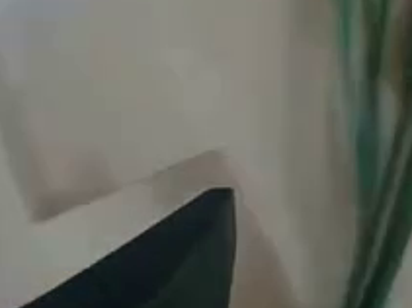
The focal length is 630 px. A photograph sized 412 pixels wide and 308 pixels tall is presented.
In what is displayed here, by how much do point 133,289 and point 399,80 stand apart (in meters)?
0.10

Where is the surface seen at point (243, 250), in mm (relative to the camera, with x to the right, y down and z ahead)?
(9, 22, 146)

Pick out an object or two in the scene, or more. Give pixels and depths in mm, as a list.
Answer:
- green stems (397, 158): 147 mm

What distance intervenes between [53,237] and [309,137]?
0.06 meters

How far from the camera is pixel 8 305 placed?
14.7 centimetres

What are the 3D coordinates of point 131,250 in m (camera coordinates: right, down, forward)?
(-0.009, 0.012, 0.083)

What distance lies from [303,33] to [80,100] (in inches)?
2.25

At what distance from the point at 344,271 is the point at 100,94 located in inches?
2.84

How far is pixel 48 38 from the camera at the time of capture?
16.7 cm

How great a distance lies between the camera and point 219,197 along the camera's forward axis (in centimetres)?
10.1

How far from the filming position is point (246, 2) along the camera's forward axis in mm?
166

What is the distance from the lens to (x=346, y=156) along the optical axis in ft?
0.49

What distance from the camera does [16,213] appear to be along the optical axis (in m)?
0.15

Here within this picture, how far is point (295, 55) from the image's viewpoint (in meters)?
0.16

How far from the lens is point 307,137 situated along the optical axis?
0.15 metres
